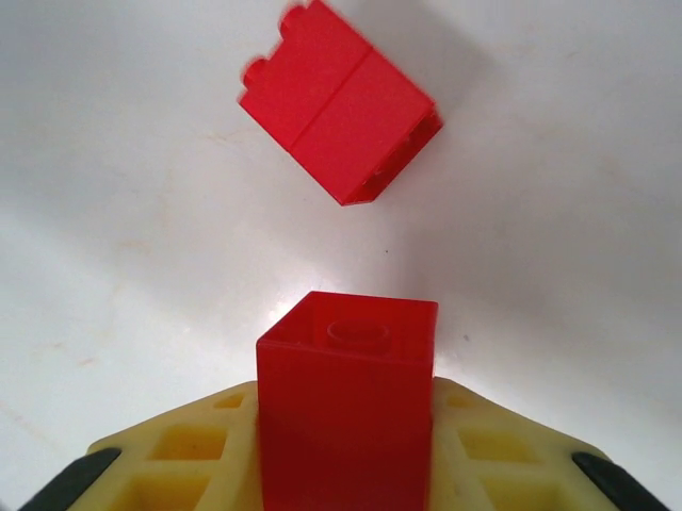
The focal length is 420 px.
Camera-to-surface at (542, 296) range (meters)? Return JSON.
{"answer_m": 0.120}
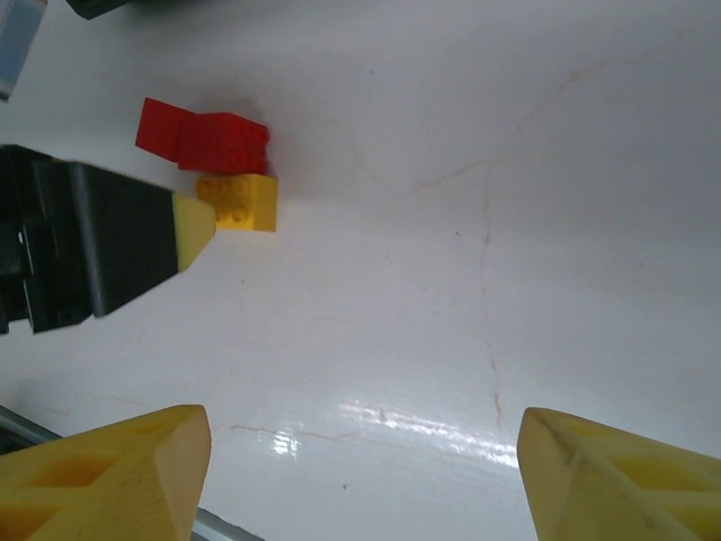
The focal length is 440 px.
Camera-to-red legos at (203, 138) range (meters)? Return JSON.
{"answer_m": 0.248}
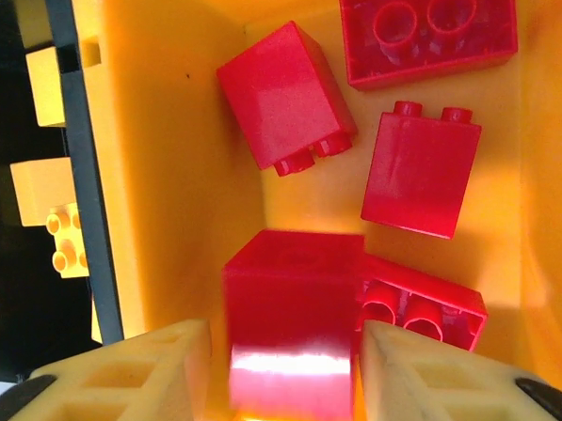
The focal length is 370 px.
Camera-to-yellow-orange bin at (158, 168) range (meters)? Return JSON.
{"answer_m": 0.103}
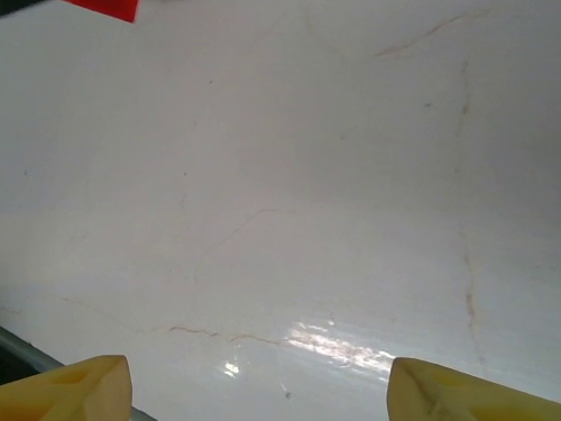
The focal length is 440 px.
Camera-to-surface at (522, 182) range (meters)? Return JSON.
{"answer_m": 0.161}
